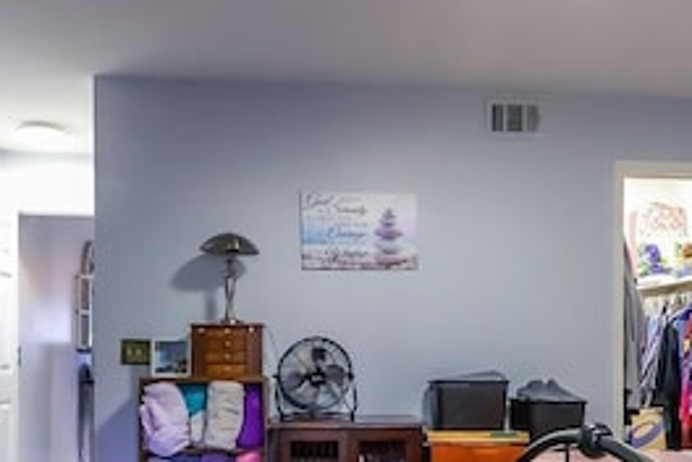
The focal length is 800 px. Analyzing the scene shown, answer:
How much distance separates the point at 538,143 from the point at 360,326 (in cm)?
130

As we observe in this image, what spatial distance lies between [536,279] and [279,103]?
1.55 m

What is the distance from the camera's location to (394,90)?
13.4 ft

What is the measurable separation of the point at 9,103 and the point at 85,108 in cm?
37

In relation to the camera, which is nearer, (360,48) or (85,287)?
(360,48)

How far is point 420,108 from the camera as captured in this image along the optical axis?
4091 mm

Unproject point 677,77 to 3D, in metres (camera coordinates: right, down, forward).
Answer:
(1.57, -0.70, 3.89)

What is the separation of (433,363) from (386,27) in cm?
160

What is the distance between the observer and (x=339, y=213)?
13.1 ft

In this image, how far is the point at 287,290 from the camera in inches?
155

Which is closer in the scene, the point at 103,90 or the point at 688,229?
the point at 103,90

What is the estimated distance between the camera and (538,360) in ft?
13.1

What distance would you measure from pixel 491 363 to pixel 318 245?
1.06 m

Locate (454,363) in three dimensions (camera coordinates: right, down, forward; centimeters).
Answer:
(55, 68, 395)

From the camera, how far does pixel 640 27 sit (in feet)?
10.9

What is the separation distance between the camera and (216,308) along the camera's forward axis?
3.90m

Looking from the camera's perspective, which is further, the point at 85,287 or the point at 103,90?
the point at 85,287

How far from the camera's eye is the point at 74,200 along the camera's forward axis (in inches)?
207

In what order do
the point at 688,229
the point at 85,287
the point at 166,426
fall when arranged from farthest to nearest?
1. the point at 85,287
2. the point at 688,229
3. the point at 166,426

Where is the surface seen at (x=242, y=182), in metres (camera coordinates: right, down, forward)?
(-0.50, -0.22, 3.98)

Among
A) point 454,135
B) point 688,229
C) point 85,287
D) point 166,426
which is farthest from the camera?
point 85,287

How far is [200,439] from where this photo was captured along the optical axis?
3.51 metres

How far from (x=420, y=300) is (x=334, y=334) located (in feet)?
1.53
